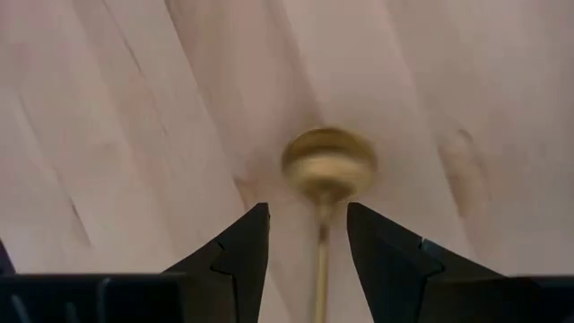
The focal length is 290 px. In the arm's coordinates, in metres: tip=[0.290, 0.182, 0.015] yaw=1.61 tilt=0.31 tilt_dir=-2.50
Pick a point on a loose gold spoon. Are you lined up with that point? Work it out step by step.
Loose gold spoon: pixel (329, 161)
Spot straight below the gripper: (318, 198)
Error right in the image ≈ 0.005 m
Error up in the image ≈ 0.017 m
Image right, in the arm's axes = (cos(yaw), sin(yaw)) = (cos(1.61), sin(1.61)) = (-0.039, 0.999)
Image up, in the arm's axes = (-sin(yaw), cos(yaw)) = (-0.999, -0.039)
Move = error right · image right + error up · image up = 0.005 · (-0.039, 0.999) + 0.017 · (-0.999, -0.039) = (-0.017, 0.004) m
New position = tip + move = (0.290, 0.182) + (-0.017, 0.004) = (0.273, 0.186) m
Length of the move = √((-0.017)² + 0.004²) = 0.017 m
Lined up (within 0.02 m)? 0.017 < 0.02, so yes
